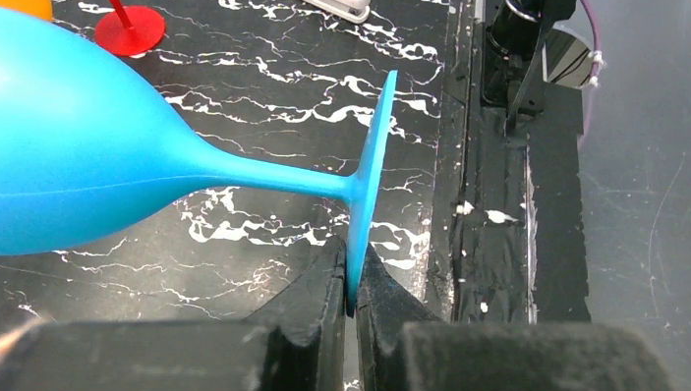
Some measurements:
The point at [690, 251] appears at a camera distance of 402 millimetres.
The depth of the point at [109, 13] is 488 millimetres.
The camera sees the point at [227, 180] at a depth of 131 millimetres.
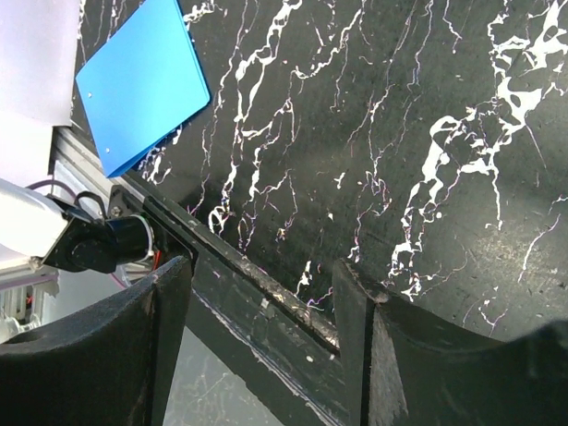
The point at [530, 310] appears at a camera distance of 281 millimetres.
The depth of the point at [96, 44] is 582 millimetres.
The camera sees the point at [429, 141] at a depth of 310 millimetres.
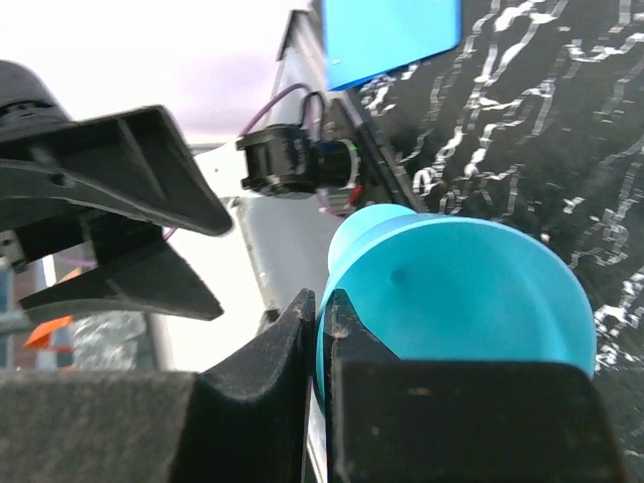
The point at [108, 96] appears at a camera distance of 718 millimetres.
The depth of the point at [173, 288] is 300 millimetres.
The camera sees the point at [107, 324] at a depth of 2169 millimetres.
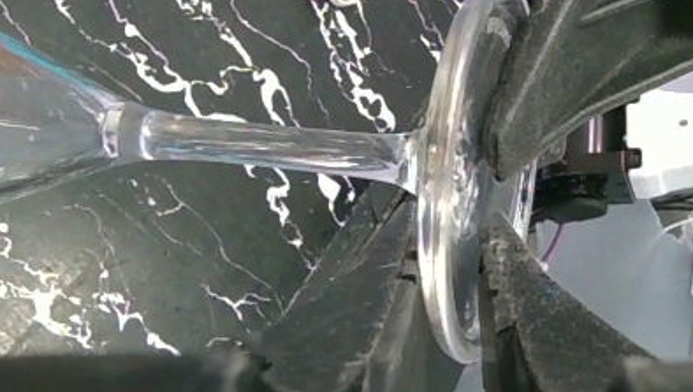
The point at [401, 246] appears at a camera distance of 116 millimetres.
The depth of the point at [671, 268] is 835 millimetres.
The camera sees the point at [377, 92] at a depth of 549 millimetres.
